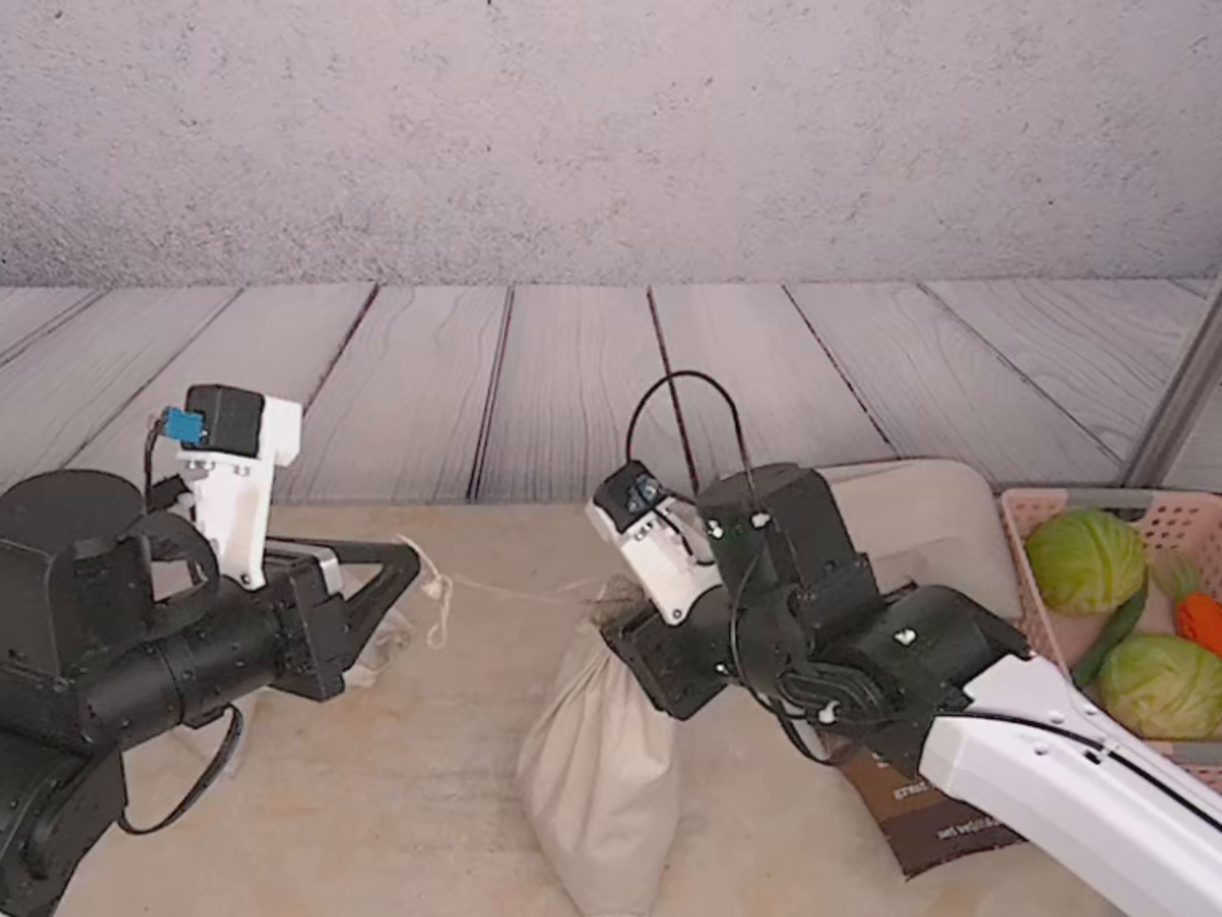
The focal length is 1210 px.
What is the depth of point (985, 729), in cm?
52.4
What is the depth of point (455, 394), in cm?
116.5
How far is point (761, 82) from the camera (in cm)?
94.7
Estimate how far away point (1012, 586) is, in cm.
109.2
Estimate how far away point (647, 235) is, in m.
1.042
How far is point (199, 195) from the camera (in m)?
1.020
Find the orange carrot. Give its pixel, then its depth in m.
(1201, 617), 1.104 m
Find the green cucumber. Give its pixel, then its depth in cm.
(1121, 620), 111.8 cm
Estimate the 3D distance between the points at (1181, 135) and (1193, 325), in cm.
19.6
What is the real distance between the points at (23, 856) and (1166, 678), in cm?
91.4
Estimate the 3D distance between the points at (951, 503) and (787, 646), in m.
0.608
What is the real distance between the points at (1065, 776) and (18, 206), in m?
0.912
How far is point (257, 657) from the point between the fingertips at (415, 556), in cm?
11.6
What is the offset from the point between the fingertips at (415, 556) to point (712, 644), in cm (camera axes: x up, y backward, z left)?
-4.8, -4.5, -16.4
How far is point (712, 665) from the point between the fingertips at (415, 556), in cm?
18.3
